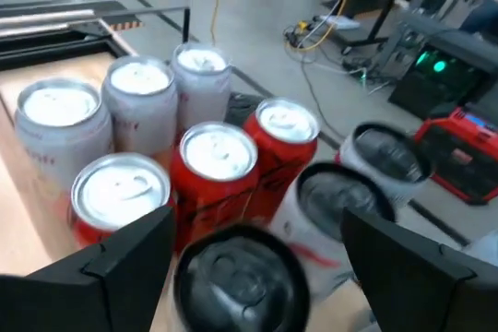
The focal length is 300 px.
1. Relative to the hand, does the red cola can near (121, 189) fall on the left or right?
left
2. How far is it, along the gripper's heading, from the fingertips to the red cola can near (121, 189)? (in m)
0.060
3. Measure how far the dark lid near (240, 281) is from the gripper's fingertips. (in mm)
28
